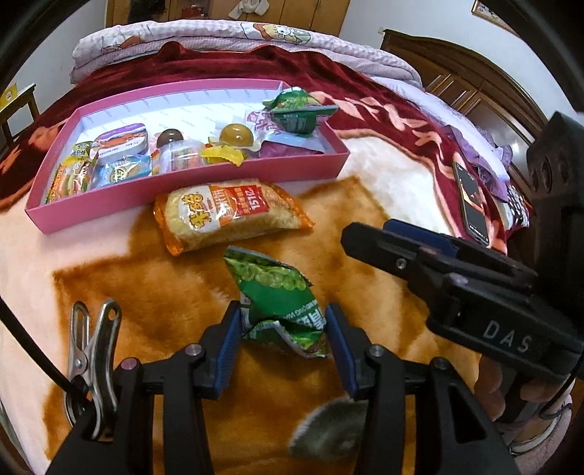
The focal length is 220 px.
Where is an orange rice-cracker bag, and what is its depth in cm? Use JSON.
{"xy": [228, 216], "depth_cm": 13.0}
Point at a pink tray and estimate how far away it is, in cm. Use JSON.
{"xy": [173, 180], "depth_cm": 12.9}
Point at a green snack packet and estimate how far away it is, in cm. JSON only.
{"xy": [281, 303], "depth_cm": 9.6}
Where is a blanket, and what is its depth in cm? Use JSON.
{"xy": [383, 175], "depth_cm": 23.2}
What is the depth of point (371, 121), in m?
0.33
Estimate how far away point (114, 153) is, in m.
0.14
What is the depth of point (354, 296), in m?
0.15
